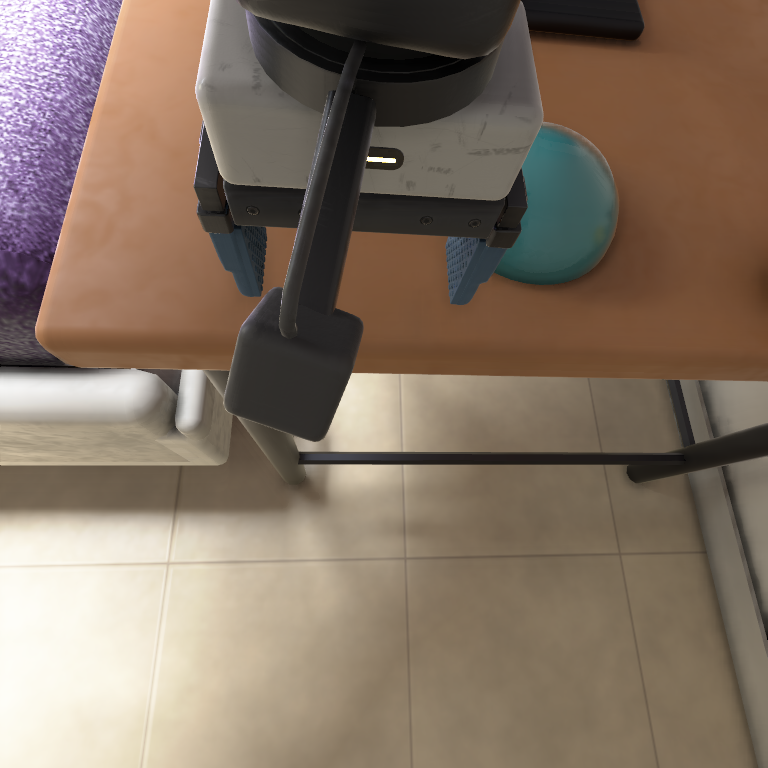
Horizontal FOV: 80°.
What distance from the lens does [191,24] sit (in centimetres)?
34.2

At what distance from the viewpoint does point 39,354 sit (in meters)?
0.578

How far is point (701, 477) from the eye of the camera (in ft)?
3.458

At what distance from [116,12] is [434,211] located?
726 mm

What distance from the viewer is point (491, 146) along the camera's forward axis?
0.438 feet

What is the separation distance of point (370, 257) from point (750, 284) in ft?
0.853

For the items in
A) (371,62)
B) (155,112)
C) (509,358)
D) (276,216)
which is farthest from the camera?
(155,112)

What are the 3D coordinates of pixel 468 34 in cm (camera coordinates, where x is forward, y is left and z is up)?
(9.6, -1.8, 7.4)

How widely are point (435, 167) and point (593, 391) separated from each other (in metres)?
1.128

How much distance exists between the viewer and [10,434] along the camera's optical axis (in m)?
0.637

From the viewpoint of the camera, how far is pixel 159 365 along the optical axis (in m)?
0.281

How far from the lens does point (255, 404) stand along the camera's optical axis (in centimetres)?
9.7

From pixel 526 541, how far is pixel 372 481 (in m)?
0.362

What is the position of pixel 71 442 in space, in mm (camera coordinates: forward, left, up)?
(689, 471, -88)

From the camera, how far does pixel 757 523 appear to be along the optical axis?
0.934 metres

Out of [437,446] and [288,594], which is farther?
[437,446]

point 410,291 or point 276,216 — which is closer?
point 276,216

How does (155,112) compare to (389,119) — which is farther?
(155,112)

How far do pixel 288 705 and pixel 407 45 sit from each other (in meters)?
1.032

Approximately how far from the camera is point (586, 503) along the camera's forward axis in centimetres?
104.5

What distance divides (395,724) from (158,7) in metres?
1.080

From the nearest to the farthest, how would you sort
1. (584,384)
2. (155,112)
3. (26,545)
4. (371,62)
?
(371,62)
(155,112)
(26,545)
(584,384)

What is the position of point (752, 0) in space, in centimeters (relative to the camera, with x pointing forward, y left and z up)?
(42.7, -34.4, 35.8)
